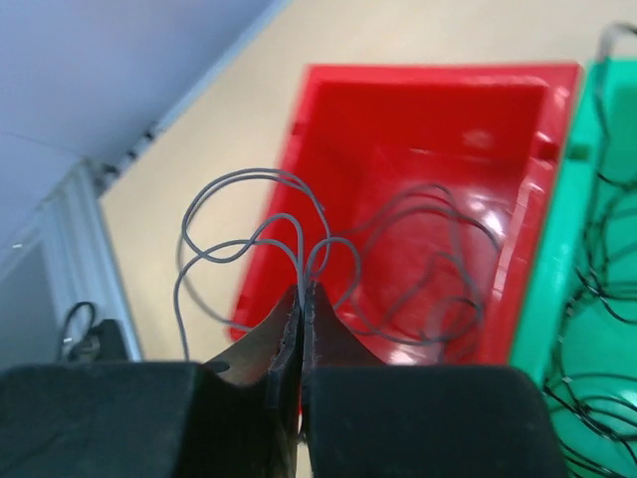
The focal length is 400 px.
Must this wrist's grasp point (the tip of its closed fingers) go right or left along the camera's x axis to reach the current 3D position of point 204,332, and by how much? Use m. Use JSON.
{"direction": "left", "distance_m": 0.084}

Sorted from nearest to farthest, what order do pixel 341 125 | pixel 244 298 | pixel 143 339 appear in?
1. pixel 244 298
2. pixel 341 125
3. pixel 143 339

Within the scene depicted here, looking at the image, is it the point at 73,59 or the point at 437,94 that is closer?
the point at 437,94

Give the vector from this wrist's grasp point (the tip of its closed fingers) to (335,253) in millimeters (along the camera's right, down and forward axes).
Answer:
(15, -12, 95)

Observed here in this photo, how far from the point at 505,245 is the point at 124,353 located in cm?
31.5

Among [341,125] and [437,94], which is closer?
[437,94]

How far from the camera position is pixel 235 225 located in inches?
12.17

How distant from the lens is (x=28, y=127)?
15.16 inches

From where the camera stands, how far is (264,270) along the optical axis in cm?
19.6

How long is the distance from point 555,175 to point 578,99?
0.031m

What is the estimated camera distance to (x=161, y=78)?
40.2 cm

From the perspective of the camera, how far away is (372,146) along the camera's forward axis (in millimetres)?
252

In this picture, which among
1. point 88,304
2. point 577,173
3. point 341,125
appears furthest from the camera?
point 88,304

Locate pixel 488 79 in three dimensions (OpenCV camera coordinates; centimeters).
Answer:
(6.9, -6.7, 16.1)

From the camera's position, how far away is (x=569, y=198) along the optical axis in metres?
0.139

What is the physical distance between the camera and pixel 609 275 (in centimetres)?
18.1

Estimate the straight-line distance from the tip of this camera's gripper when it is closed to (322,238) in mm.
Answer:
87

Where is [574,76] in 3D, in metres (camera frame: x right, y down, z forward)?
(0.093, -0.061, 0.142)

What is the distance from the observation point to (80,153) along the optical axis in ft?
1.424

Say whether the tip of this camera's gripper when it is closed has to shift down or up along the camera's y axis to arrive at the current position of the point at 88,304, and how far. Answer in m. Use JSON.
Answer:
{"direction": "down", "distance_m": 0.040}

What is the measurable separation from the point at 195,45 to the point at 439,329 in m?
0.354

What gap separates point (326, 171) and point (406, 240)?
0.062 m

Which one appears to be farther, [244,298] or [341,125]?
[341,125]

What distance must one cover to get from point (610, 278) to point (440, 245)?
0.081 metres

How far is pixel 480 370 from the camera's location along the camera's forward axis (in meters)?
0.033

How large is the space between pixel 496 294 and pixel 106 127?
1.409ft

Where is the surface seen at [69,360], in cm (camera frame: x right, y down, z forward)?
(-23.2, 11.0, 35.9)
